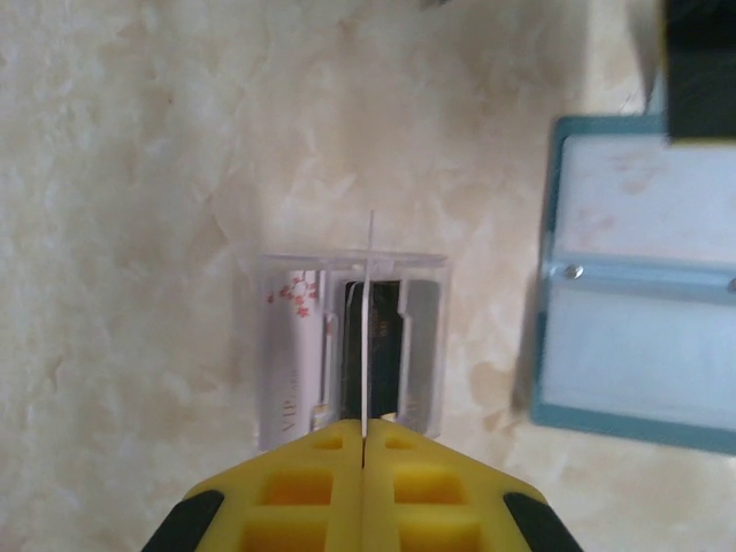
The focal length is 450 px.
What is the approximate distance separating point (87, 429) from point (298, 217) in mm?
225

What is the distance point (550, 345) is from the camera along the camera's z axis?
0.738ft

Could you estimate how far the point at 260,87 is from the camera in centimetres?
26.8

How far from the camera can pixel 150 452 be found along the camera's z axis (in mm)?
314

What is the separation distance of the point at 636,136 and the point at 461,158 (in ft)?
0.272

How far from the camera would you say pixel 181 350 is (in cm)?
29.9

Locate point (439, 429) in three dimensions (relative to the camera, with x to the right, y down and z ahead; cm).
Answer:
(4.5, 8.6, 25.8)

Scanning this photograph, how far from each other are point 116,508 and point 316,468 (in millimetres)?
336

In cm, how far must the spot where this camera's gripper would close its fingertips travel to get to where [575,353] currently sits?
16.5

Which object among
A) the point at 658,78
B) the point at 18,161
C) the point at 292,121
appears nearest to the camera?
the point at 658,78

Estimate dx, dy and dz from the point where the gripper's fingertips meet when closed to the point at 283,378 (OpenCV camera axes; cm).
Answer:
(-3.8, 1.4, 12.5)

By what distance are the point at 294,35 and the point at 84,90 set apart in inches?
6.03

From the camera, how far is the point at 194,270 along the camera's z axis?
0.291 metres

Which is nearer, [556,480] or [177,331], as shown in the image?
[556,480]

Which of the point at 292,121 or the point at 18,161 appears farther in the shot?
the point at 18,161

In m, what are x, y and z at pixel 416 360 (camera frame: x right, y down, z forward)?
(0.031, 0.045, 0.251)

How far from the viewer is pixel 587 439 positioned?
23.9 cm

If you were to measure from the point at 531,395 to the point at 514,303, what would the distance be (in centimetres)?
4.8

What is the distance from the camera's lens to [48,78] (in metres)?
0.306

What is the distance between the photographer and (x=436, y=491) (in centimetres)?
7.2

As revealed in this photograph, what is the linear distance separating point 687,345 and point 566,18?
16.9cm

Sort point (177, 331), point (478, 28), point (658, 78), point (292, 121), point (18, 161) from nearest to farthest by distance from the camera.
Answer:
point (658, 78) < point (478, 28) < point (292, 121) < point (177, 331) < point (18, 161)

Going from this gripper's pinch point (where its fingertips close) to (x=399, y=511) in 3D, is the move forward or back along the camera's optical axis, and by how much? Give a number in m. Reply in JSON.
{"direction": "back", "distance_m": 0.034}

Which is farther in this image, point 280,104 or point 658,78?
point 280,104

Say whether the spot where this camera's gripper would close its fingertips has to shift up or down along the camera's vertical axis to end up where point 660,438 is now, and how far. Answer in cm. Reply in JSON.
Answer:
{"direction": "down", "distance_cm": 4.2}

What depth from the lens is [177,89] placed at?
0.926 feet

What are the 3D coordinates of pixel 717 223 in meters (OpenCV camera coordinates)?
(0.165, -0.026, 0.207)
